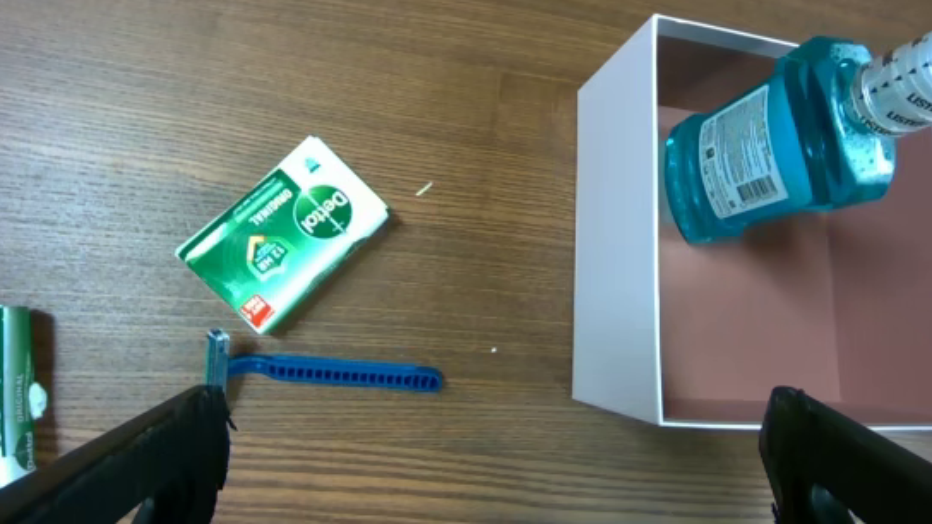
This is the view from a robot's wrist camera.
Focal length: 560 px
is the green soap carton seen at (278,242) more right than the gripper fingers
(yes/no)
no
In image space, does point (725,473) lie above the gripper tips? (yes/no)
no
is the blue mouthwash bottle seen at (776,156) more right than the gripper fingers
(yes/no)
yes
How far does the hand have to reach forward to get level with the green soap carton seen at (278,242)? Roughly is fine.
0.16 m
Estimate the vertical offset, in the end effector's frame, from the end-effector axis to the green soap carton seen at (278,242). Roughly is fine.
0.06 m down
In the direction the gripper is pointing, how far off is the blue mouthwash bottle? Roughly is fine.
0.18 m
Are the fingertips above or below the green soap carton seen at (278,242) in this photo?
below
